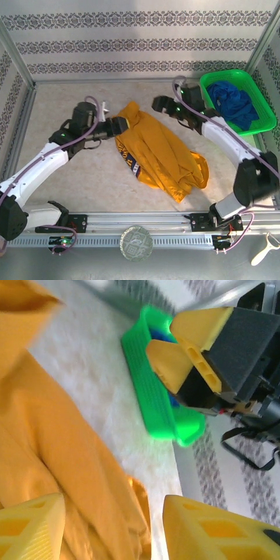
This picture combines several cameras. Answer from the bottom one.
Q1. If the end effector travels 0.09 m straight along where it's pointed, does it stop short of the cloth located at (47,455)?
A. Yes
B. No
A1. A. Yes

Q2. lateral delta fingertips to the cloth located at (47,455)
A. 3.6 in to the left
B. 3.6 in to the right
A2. A. 3.6 in to the left

